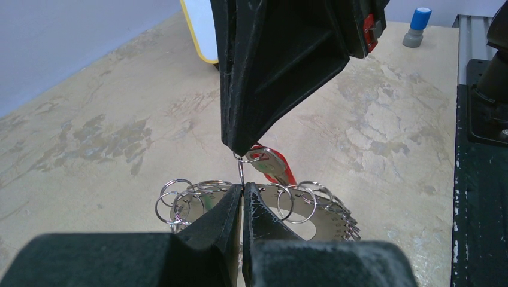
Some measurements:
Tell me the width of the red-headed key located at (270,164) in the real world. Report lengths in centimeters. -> 1.7 centimeters
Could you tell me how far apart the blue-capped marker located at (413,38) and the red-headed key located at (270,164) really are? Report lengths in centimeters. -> 49.3 centimeters
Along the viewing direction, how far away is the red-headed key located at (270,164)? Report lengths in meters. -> 0.152 meters
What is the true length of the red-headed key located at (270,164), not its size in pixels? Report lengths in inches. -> 1.3 inches
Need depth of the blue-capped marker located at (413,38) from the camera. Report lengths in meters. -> 0.487 meters
